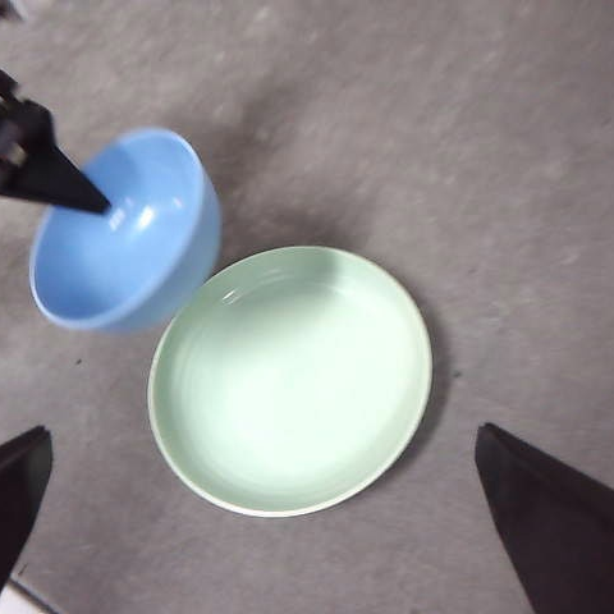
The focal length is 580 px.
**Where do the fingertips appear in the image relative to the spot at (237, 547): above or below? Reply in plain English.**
The fingertips appear above the spot at (237, 547) in the image.

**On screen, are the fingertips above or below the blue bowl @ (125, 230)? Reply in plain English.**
The fingertips appear below the blue bowl @ (125, 230) in the photo.

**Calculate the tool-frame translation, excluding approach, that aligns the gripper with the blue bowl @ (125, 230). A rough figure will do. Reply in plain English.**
In the end effector's frame, pointing the fingers straight at the blue bowl @ (125, 230) calls for a shift of 0.10 m to the left and 0.03 m down.

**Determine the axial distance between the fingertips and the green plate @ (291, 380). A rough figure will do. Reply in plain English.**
0.26 m ahead.

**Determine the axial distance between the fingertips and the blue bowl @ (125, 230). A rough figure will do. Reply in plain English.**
0.31 m ahead.

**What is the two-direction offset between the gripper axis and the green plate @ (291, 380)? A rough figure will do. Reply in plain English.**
You'd move 0.02 m to the right and 0.13 m down.

